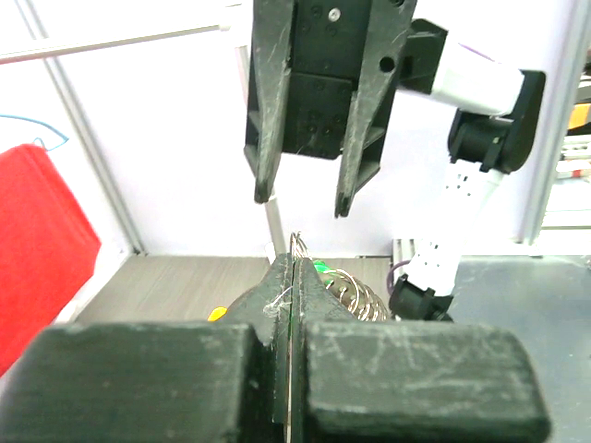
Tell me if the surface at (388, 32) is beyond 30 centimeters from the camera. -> no
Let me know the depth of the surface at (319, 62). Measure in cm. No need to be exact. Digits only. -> 20
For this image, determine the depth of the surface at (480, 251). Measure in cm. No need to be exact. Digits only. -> 80
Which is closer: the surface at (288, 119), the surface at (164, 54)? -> surface at (288, 119)
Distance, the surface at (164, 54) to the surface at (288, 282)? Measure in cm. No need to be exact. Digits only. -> 78
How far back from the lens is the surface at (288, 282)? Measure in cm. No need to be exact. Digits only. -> 11
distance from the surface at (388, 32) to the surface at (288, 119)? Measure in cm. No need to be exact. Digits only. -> 7
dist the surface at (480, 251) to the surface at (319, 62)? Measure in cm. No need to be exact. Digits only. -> 74
